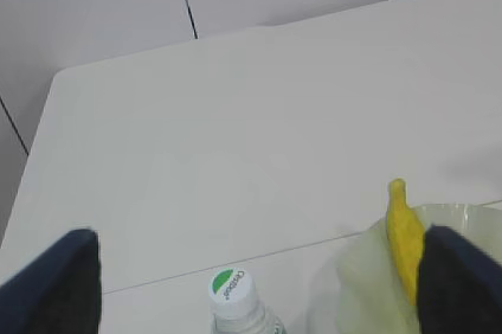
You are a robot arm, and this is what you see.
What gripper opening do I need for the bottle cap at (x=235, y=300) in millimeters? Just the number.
30
